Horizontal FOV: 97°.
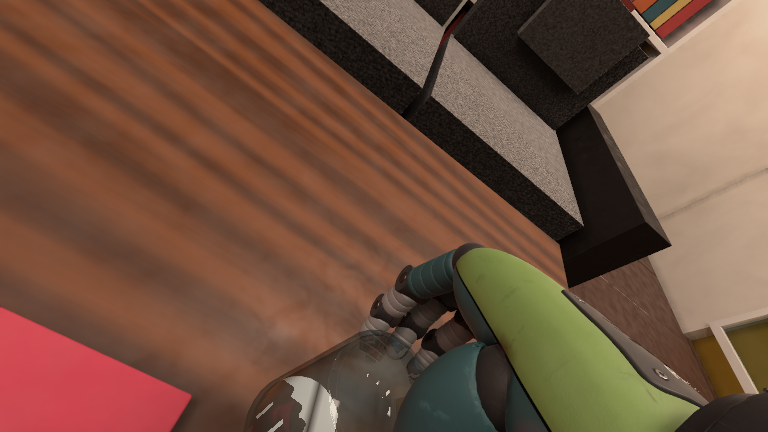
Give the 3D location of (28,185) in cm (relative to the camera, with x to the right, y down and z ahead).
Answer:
(-23.0, -2.0, 22.0)

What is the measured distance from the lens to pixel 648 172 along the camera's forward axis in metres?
2.67

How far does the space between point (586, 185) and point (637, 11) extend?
1.08 meters

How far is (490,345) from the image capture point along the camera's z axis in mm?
101

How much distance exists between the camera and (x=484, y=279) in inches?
4.41

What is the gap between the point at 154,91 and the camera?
313 mm

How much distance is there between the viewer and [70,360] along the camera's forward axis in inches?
7.08

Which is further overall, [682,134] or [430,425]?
[682,134]

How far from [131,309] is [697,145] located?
3.36 m

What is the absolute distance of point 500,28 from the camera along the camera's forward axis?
4.401ft

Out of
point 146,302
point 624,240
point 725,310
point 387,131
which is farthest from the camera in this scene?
point 725,310

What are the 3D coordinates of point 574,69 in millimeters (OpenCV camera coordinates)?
(745, -573, 1327)

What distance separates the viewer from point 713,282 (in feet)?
7.59

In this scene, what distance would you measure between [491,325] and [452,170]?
19.50 inches

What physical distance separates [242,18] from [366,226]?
1.089ft

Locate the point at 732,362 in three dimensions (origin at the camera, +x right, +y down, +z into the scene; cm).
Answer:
(204.7, 86.0, 199.4)

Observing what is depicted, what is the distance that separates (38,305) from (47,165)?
100 millimetres

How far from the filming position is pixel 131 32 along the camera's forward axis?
334 millimetres

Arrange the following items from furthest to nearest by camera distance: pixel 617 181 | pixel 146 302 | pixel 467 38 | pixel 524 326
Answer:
pixel 467 38 → pixel 617 181 → pixel 146 302 → pixel 524 326

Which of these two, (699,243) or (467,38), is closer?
(467,38)

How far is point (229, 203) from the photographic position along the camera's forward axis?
11.69 inches

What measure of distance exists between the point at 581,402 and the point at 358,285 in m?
0.27

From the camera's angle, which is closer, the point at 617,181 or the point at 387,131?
the point at 387,131
